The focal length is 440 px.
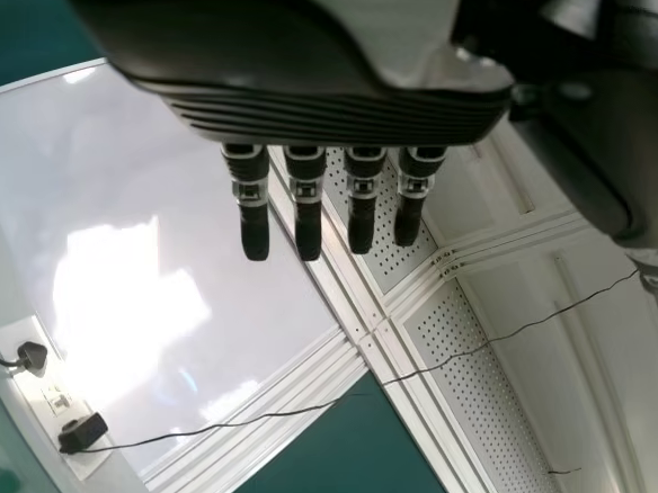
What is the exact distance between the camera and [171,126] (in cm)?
70.7

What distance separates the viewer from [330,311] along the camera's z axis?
30.62 inches

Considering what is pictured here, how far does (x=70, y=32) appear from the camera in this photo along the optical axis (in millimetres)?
647

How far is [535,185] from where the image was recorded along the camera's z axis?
0.81 meters
